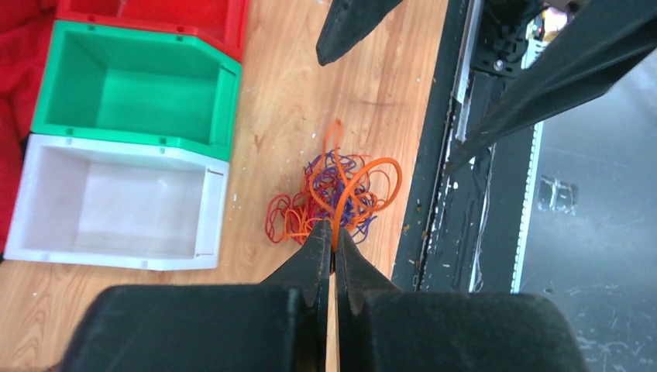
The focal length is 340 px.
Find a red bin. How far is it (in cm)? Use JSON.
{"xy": [211, 19], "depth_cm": 43.0}
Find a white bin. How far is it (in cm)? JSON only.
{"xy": [119, 201], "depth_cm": 39.3}
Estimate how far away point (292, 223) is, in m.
0.395
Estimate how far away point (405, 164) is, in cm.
43.8
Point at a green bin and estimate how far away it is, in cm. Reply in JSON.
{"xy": [140, 87], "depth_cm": 41.2}
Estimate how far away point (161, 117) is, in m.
0.409
